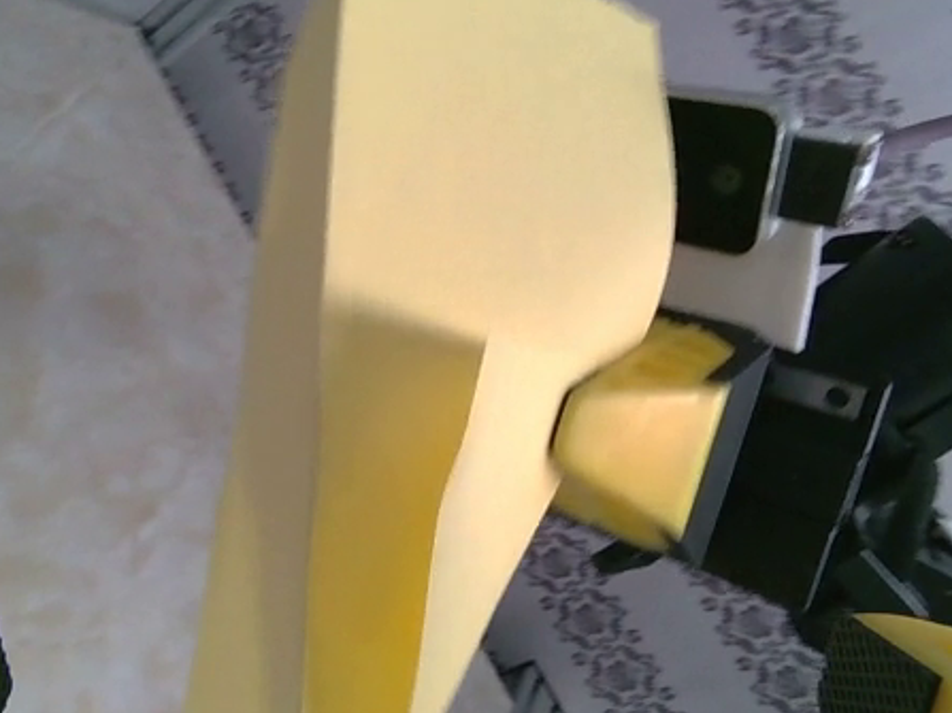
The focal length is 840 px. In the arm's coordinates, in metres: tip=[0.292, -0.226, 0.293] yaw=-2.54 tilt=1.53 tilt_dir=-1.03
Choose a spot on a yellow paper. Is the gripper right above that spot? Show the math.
Yellow paper: at (469, 209)
Going straight down, the gripper lands: below the image
Gap right in the image ≈ -0.009 m
Gap up in the image ≈ 0.084 m
Image right, in the arm's axes = (cos(yaw), sin(yaw)) = (cos(-2.54), sin(-2.54)) = (-0.824, -0.566)
Image up, in the arm's axes = (-sin(yaw), cos(yaw)) = (0.566, -0.824)
Move = gap right × image right + gap up × image up = -0.009 × (-0.824, -0.566) + 0.084 × (0.566, -0.824) = (0.055, -0.064) m
Goal = tip + move = (0.292, -0.226) + (0.055, -0.064) = (0.347, -0.290) m
Distance to move = √(0.055² + (-0.064)²) = 0.084 m
Lined up (within 0.02 m)? 0.084 ≥ 0.02, so no
